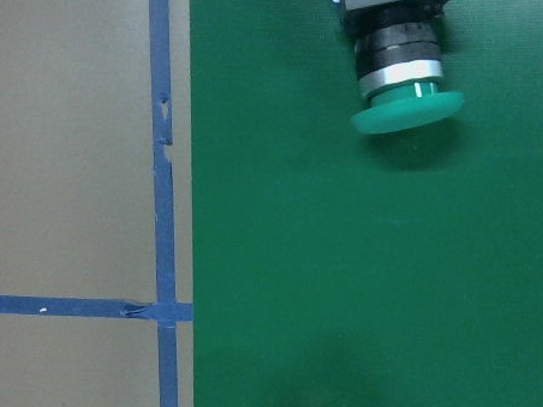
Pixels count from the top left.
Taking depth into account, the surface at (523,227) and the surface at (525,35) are 7 centimetres apart.
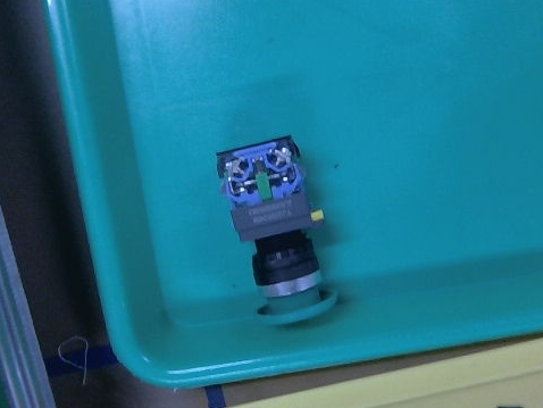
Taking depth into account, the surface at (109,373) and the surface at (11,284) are 7 centimetres apart.
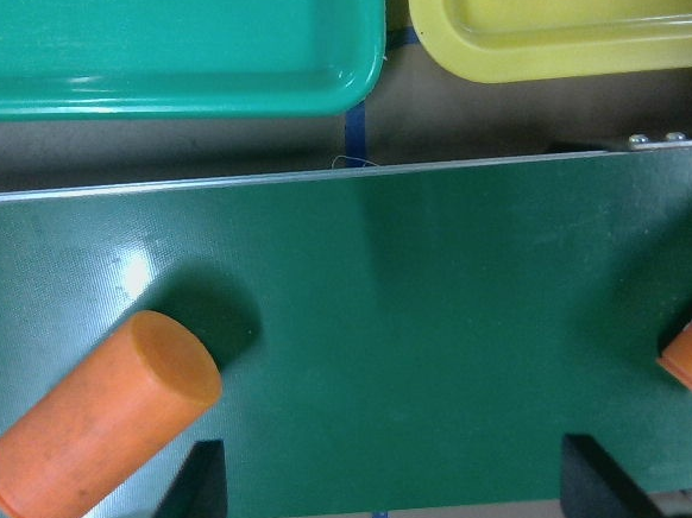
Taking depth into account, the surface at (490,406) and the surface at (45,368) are 18 centimetres apart.
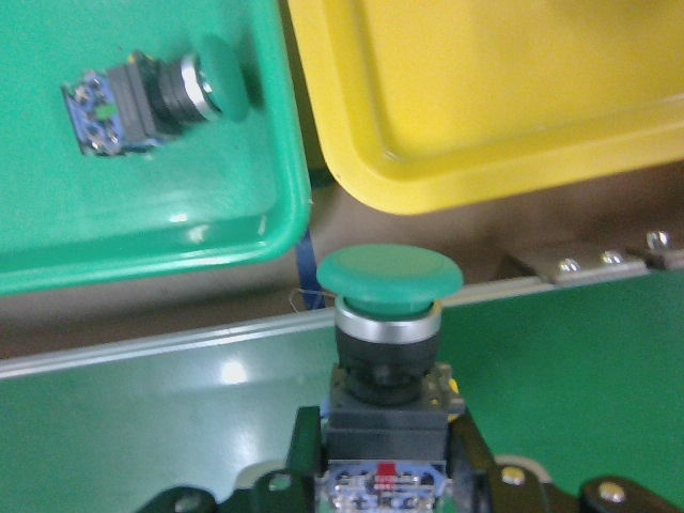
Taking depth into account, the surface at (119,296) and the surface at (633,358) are 25 centimetres apart.
